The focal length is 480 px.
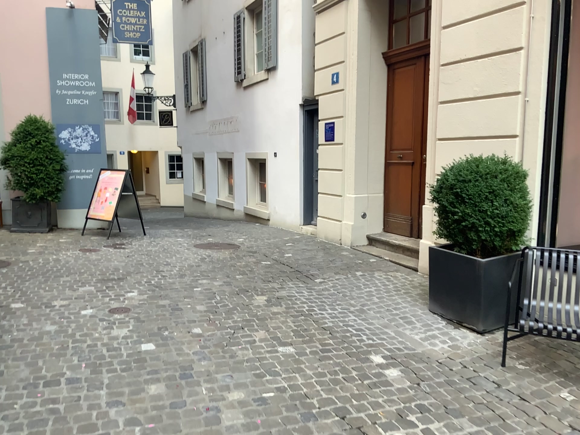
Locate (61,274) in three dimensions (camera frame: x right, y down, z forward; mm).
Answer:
(-2221, 560, 4789)

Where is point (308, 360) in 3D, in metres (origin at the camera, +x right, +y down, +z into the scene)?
(0.15, 0.95, 3.20)

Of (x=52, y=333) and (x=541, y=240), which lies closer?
(x=52, y=333)

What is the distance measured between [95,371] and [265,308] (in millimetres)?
1623

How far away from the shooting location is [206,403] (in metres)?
2.59

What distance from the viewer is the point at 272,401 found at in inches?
105

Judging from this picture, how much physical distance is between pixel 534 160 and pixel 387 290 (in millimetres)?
1808

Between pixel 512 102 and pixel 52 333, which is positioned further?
pixel 512 102

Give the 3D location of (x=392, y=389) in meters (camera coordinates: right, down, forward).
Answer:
(0.64, 1.03, 2.91)

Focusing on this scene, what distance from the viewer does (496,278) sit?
3.81 metres

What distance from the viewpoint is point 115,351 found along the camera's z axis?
3.14m

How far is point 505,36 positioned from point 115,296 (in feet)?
13.6

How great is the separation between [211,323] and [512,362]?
2189 millimetres

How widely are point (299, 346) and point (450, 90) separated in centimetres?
308

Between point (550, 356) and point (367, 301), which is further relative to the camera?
point (367, 301)

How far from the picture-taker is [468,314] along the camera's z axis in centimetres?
398

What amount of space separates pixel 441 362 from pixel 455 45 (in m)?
3.17

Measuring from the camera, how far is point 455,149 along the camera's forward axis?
4891 mm

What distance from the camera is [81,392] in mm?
2625

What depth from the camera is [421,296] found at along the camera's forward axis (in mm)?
4719

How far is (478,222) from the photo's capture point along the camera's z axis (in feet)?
12.6
